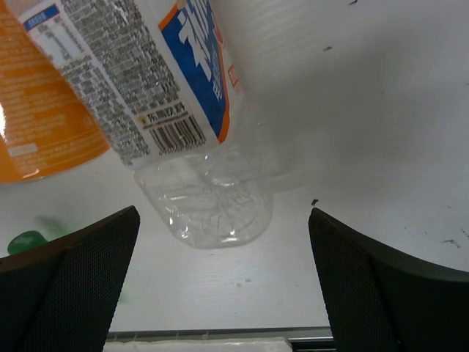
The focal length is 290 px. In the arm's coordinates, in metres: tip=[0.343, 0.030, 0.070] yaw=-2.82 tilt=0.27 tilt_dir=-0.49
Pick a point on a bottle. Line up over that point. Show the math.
Bottle: at (149, 65)
Where the gripper would land: (241, 151)
Error right in the image ≈ -0.026 m
Error up in the image ≈ 0.073 m
Image right, in the arm's axes = (cos(yaw), sin(yaw)) = (cos(-2.82), sin(-2.82)) = (-0.949, -0.316)
Image up, in the arm's axes = (-sin(yaw), cos(yaw)) = (0.316, -0.949)
Move = error right × image right + error up × image up = -0.026 × (-0.949, -0.316) + 0.073 × (0.316, -0.949) = (0.048, -0.061) m
Goal = tip + move = (0.343, 0.030) + (0.048, -0.061) = (0.391, -0.031) m
Length of the move = √(0.048² + (-0.061)²) = 0.078 m
Lined up before moving (within 0.02 m)? 0.078 ≥ 0.02, so no
